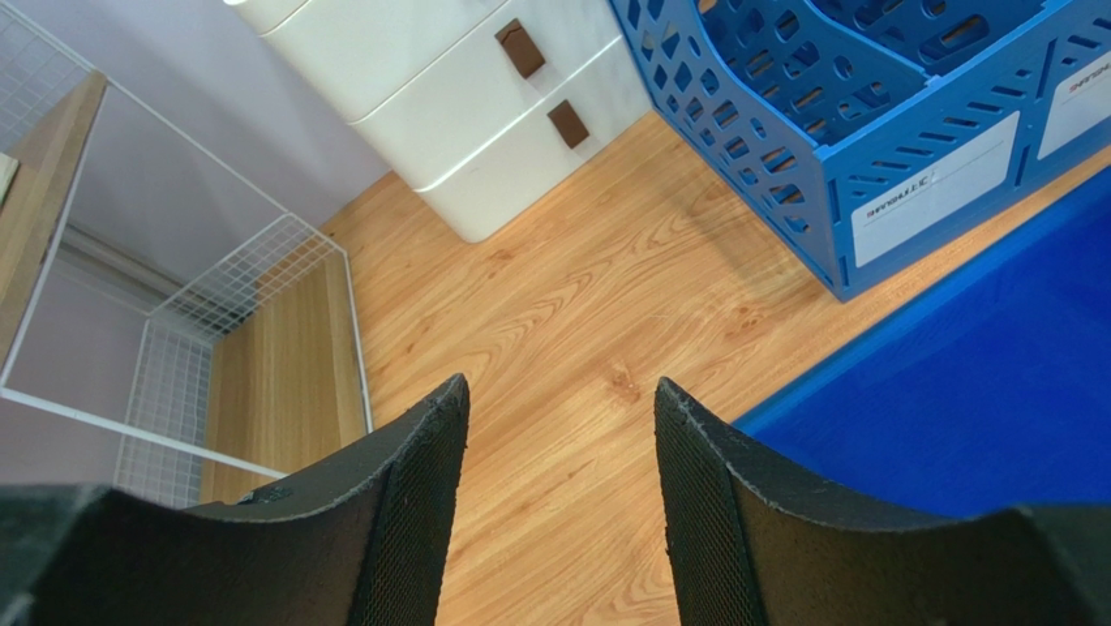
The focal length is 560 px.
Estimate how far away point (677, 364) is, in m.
0.37
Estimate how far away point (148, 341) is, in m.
0.57
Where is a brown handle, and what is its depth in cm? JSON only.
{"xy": [565, 118], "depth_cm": 46.4}
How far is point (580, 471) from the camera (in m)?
0.36
